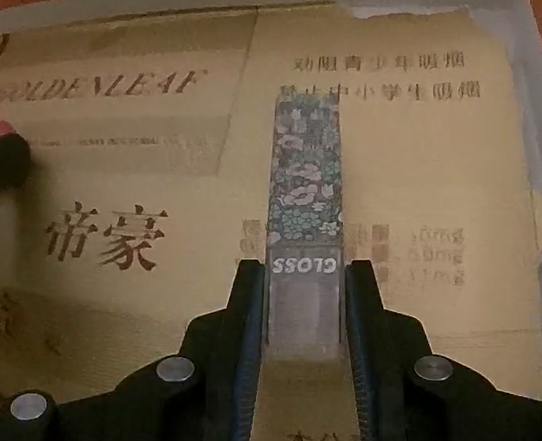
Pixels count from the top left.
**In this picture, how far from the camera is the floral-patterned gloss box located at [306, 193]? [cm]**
12.9 cm

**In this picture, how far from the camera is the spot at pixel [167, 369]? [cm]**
8.0 cm

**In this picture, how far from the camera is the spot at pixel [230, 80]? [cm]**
18.0 cm

